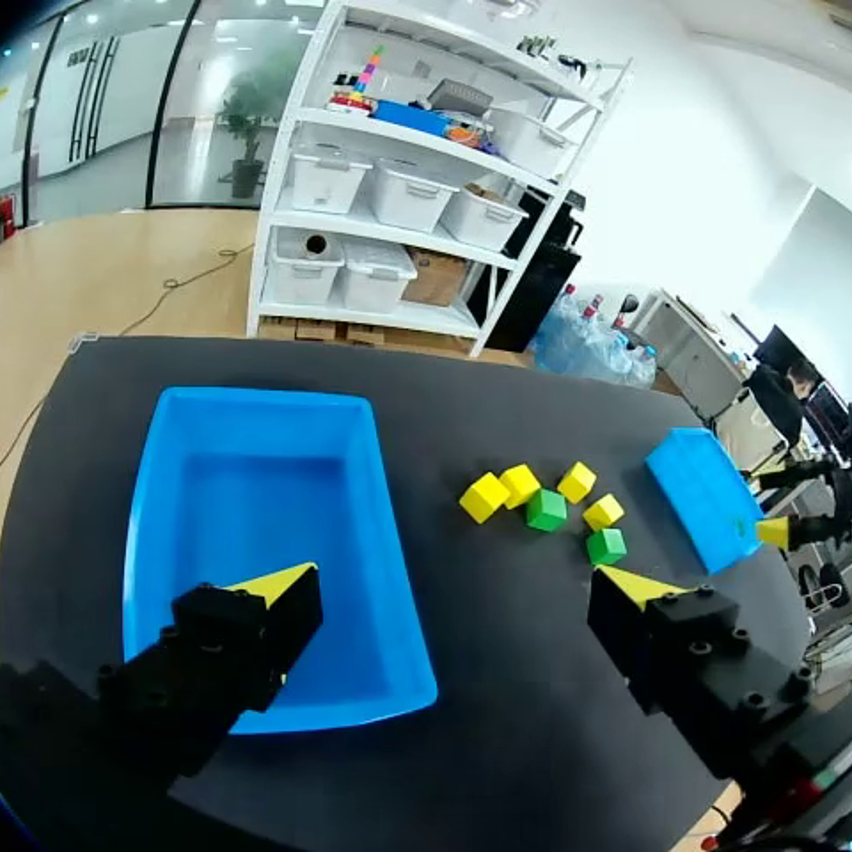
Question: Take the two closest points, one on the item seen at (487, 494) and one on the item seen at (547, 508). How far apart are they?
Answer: Approx. 37 millimetres.

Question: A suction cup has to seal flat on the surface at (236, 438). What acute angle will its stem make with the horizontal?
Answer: Approx. 4°.

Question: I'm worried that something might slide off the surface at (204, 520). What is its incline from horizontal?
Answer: Approx. 0°.

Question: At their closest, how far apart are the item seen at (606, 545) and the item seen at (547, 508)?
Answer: Approx. 41 millimetres.

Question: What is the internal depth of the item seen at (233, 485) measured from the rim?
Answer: Approx. 67 millimetres.

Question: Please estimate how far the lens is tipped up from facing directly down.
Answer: Approx. 47°.

